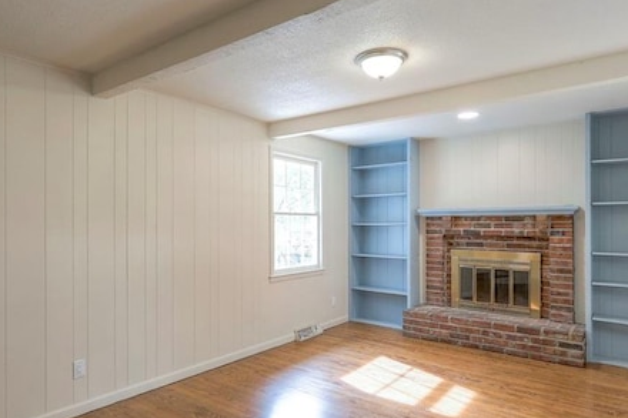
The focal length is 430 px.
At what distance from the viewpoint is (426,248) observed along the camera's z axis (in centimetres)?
544

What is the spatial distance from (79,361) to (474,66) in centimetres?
338

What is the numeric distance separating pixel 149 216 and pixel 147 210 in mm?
48

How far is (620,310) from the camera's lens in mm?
4223

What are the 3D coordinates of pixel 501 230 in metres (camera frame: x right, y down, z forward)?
(2.08, 0.24, 4.88)

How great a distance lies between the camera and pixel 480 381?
3.64 m

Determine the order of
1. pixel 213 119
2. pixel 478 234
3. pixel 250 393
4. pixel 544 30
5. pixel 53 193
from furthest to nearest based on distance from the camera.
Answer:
pixel 478 234
pixel 213 119
pixel 250 393
pixel 53 193
pixel 544 30

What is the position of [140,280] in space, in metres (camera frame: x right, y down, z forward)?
(-1.37, 0.56, 3.36)

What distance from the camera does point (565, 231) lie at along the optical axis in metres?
4.49

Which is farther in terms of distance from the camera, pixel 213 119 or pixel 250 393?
pixel 213 119

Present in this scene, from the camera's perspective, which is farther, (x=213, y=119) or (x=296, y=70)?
(x=213, y=119)

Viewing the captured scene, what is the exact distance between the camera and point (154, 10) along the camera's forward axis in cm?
215

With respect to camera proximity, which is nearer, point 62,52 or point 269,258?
point 62,52

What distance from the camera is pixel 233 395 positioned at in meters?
3.30

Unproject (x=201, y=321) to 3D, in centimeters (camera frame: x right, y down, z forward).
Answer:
(-101, 101, 384)

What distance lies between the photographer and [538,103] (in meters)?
3.86

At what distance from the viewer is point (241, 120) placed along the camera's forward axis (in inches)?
168

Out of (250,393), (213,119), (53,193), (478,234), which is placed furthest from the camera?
(478,234)

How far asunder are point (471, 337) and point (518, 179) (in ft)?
5.91

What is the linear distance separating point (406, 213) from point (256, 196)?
79.8 inches

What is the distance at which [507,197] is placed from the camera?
4.93 meters

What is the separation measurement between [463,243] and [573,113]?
1769mm

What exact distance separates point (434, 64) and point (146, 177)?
2.31 meters
